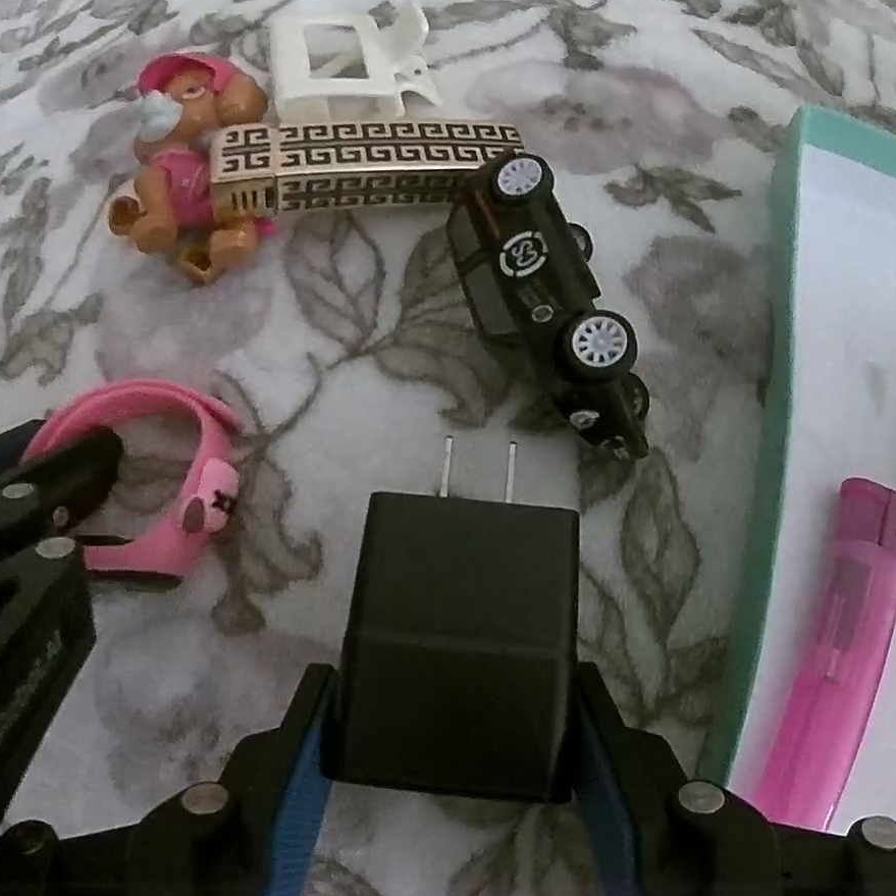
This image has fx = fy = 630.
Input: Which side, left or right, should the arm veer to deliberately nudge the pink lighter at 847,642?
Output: Right
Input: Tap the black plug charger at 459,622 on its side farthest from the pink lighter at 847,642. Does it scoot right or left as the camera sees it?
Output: Right
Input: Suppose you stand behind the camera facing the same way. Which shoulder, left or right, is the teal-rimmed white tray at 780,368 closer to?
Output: Right
